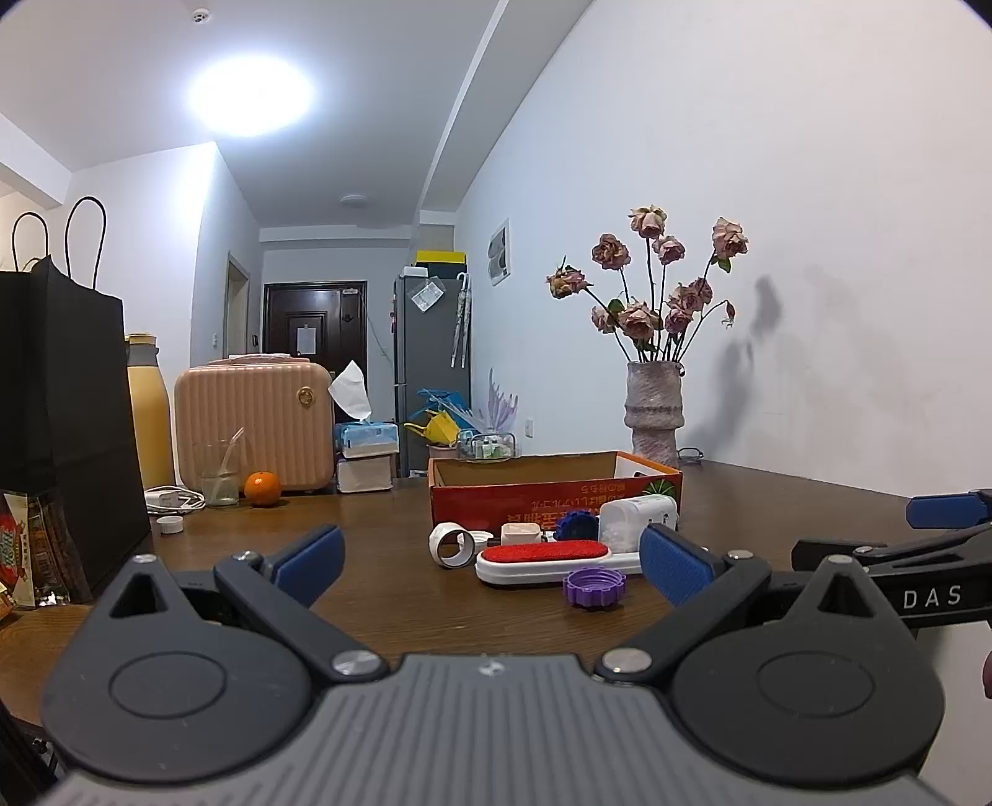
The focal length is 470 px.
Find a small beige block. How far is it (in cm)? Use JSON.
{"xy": [519, 532], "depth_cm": 47.6}
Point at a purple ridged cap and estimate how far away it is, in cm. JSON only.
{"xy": [594, 586], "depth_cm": 37.1}
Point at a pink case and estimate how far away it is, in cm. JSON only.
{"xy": [254, 422], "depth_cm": 73.5}
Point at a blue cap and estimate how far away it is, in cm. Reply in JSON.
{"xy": [575, 524], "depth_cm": 47.1}
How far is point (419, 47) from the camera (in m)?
1.851
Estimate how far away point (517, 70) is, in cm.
193.1
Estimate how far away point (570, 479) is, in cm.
76.8
